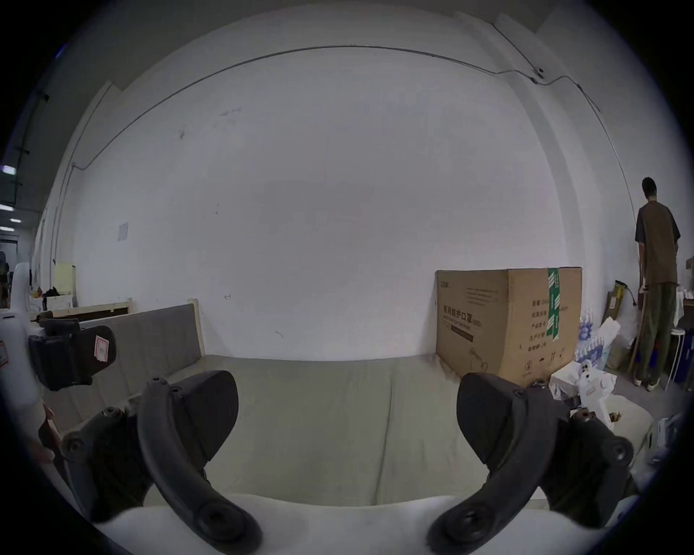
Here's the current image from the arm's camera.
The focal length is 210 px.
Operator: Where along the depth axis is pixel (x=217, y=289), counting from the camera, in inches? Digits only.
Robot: 44.3
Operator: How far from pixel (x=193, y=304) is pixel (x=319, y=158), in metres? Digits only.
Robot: 1.225
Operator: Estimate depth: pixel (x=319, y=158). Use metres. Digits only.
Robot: 1.103
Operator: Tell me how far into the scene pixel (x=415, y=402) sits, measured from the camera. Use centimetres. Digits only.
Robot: 64.5
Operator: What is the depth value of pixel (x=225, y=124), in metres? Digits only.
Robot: 1.117
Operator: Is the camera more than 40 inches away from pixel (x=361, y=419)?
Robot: No.
